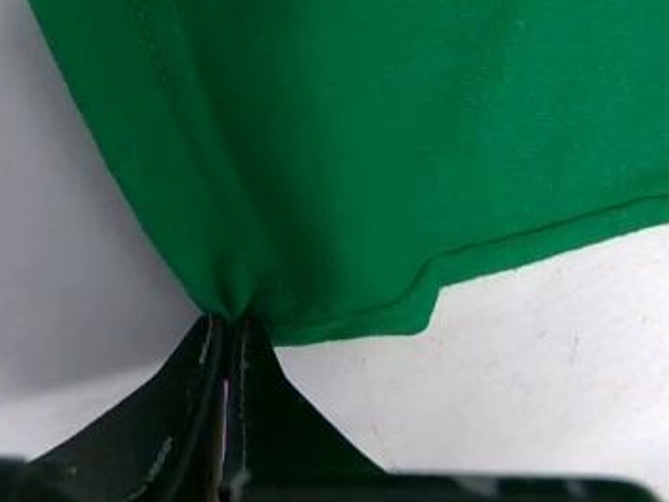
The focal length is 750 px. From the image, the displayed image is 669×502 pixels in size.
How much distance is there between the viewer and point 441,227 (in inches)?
6.10

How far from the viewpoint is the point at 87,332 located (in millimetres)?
139

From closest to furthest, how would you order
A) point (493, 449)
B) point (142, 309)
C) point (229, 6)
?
point (229, 6) < point (142, 309) < point (493, 449)

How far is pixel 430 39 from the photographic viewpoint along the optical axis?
5.21 inches

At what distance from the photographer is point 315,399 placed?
0.169 m

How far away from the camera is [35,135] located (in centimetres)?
11.5

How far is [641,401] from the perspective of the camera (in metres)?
0.213

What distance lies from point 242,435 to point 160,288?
6.0 centimetres

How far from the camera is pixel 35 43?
0.108m

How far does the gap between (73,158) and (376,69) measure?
54 mm

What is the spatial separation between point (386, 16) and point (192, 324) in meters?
0.068

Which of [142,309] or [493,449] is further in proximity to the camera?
[493,449]

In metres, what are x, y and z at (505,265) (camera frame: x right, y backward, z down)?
(0.036, -0.165, 0.003)

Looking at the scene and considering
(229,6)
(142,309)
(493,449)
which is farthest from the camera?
(493,449)

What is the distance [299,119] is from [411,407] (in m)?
0.082

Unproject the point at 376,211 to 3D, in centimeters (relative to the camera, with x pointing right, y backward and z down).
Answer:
(0.8, -14.6, -0.8)

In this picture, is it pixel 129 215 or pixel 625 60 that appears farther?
pixel 625 60

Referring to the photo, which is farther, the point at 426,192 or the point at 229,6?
the point at 426,192

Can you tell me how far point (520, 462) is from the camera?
0.688ft

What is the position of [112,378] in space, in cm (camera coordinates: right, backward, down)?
(-4.4, -14.7, 2.5)

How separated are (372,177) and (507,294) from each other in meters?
0.049

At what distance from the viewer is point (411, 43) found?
131 mm

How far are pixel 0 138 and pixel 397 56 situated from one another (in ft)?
0.223
